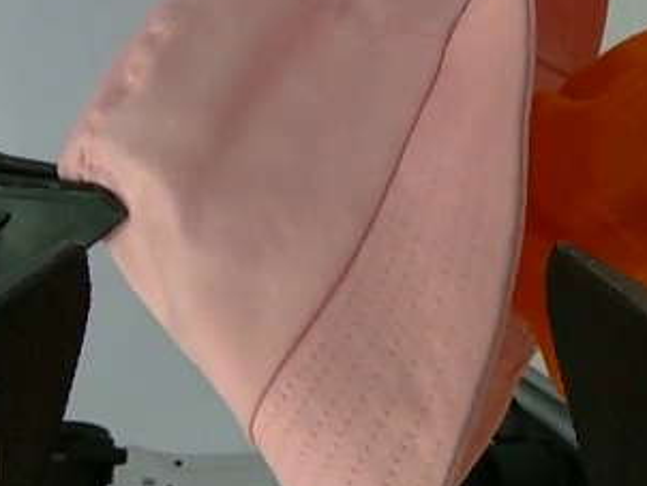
### How far do you reckon the pink hat @ (360, 221) is from pixel (455, 452)? In inches, please.
2.5

### Pixel (121, 236) is how far from pixel (401, 285)? In inches, please.
3.8

### Could you estimate how much farther the pink hat @ (360, 221) is from the camera than pixel (18, 409)? In inches, please.
4.0

### Tell me: pixel (121, 236) or pixel (108, 416), which is nearer the camera?
pixel (121, 236)

### Given pixel (316, 272) and pixel (455, 452), return the one closer to the camera.
pixel (455, 452)

### quick check: pixel (401, 285) or pixel (566, 324) closer to cam?
pixel (566, 324)

### Please determine how far apart pixel (316, 272) and pixel (566, 324) are. In inches, please.
3.6

